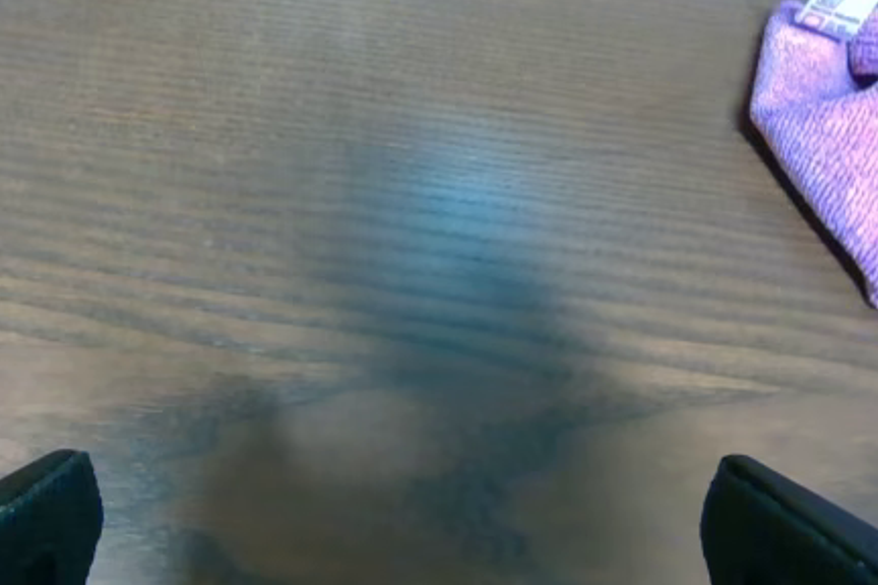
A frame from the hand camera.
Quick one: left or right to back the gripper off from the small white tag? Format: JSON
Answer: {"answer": "left"}
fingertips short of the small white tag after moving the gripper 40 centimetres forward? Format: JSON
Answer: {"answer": false}
